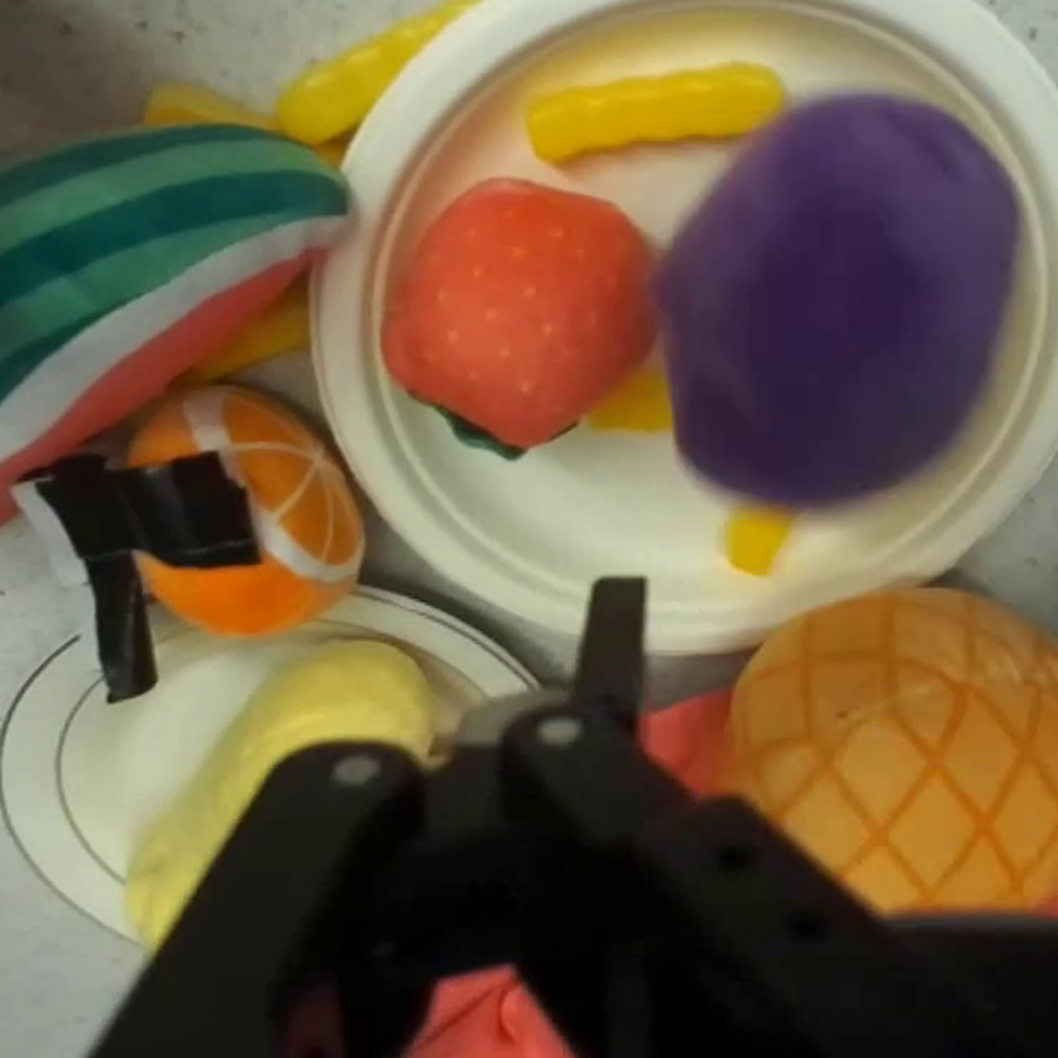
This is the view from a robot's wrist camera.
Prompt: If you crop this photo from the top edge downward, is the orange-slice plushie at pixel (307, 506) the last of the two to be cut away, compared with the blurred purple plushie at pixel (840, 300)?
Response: yes

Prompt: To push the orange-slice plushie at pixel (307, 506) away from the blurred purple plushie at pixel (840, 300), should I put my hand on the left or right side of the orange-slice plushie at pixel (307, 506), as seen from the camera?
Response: right

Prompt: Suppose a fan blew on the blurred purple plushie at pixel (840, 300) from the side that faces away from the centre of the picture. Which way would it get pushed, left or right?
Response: left

